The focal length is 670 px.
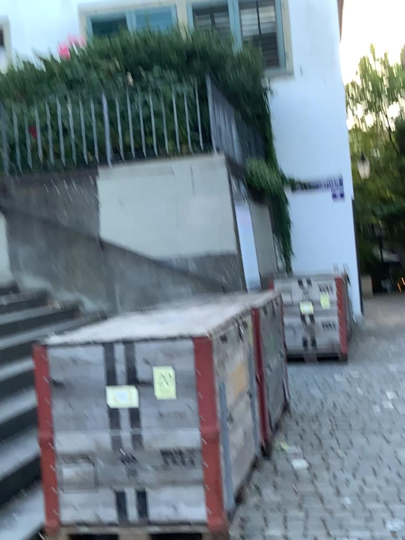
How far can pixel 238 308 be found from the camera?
3740 mm

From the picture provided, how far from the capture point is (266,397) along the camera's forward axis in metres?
4.27

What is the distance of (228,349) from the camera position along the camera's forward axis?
3495 mm

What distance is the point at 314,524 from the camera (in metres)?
2.99

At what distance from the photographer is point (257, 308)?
13.5ft

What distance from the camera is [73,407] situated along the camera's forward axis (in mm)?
3014

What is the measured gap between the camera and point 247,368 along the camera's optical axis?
12.5 feet

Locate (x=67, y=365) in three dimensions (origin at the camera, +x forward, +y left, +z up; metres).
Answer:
(3.00, 0.59, -0.42)

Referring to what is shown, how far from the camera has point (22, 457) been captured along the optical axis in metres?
3.68

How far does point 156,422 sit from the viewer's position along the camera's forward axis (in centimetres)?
292

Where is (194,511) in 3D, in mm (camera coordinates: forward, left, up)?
(2893, 35, -1034)
